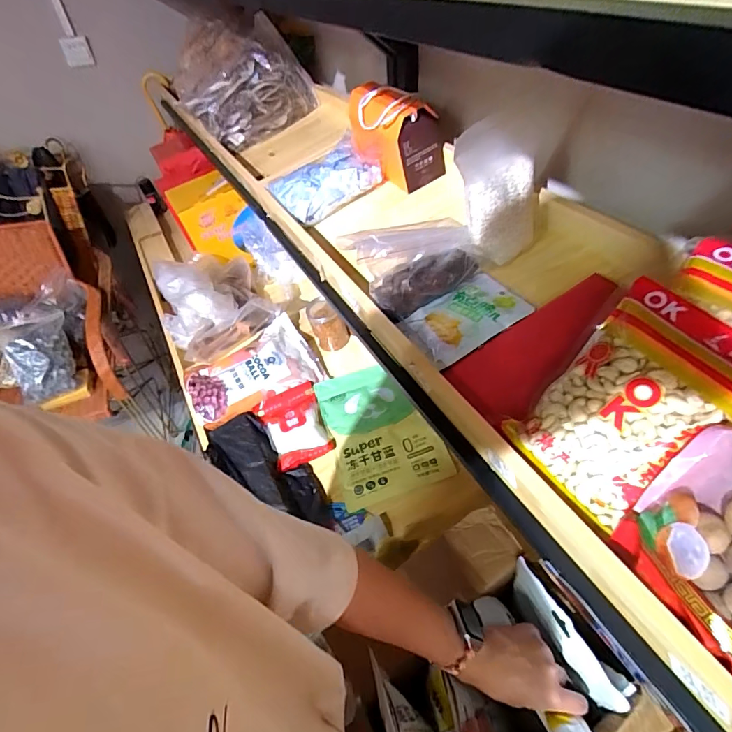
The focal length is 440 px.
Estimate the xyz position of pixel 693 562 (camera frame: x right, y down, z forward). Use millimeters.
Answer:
(226, 136, 306)

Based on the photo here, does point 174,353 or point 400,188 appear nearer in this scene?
point 400,188

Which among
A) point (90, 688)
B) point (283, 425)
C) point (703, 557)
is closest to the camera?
point (90, 688)

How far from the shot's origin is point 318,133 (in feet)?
3.718

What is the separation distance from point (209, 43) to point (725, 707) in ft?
5.389

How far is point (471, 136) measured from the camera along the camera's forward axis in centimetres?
50.4

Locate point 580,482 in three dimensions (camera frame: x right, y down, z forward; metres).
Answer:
(0.190, 0.103, 0.393)

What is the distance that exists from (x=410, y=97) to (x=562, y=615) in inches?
31.11

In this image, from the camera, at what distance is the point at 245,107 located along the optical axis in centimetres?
109.2

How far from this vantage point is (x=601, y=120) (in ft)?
2.110

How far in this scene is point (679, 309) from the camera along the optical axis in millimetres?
391

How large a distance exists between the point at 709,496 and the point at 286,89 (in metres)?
1.243

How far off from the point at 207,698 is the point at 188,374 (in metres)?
0.930

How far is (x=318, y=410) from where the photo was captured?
1021 millimetres

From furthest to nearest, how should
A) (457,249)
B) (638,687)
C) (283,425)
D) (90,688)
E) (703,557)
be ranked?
(283,425) → (457,249) → (638,687) → (703,557) → (90,688)

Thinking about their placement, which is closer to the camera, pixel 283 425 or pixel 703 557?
pixel 703 557

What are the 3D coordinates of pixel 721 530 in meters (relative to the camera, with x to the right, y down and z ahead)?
(0.245, 0.113, 0.305)

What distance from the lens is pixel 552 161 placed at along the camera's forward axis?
2.294 feet

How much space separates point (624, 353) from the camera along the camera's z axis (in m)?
0.397

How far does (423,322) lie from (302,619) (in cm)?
38.0

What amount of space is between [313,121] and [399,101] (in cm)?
49.7

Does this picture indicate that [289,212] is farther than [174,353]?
No

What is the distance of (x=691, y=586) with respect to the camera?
30.5 centimetres
